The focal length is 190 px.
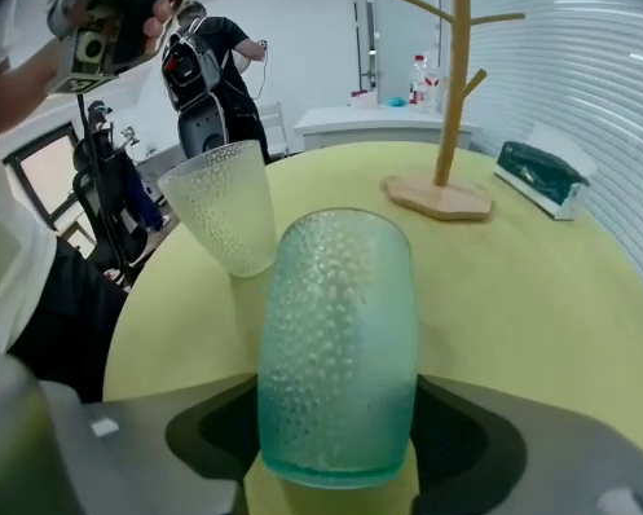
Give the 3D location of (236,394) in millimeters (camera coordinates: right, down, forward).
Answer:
(-32, 48, 59)

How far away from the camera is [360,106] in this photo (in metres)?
0.78

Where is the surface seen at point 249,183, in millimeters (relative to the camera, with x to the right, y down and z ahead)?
(-49, -51, 128)

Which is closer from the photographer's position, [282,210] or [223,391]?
[223,391]

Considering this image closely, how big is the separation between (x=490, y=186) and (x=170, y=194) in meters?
0.42

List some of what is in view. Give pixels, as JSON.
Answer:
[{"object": "mug tree", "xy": [457, 79]}, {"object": "person", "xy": [233, 71]}, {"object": "green dimpled glass cup", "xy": [337, 329]}, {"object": "clear dimpled cup", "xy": [224, 205]}]

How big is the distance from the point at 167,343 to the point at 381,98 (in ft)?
6.59

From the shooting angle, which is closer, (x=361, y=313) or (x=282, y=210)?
(x=361, y=313)

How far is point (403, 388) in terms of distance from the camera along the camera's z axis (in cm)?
5.8

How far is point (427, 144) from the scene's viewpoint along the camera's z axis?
0.45 meters

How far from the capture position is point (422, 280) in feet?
0.48

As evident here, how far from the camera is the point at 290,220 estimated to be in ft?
0.78

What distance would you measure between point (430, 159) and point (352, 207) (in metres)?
0.26

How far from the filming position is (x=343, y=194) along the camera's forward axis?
26.8cm

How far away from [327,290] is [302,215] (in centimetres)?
18.6

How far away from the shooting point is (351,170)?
0.34 m

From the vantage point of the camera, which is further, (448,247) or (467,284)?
(448,247)

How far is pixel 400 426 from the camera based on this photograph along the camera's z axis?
0.05 meters
